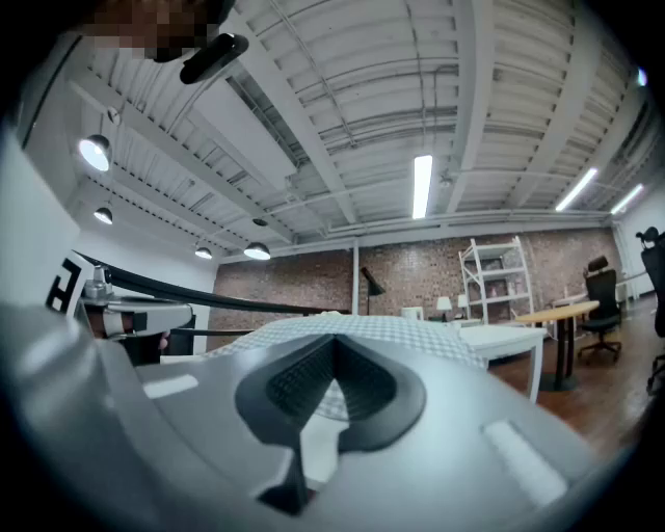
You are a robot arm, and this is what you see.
Q: Who is nearer to the camera, point (454,230) or point (395,117)?
A: Point (395,117)
Q: What is the true 3D distance from point (304,246) to point (205,145)?
A: 294 centimeters
Q: How far apart, point to point, are point (454,230) and point (250,275)?
A: 564 centimeters
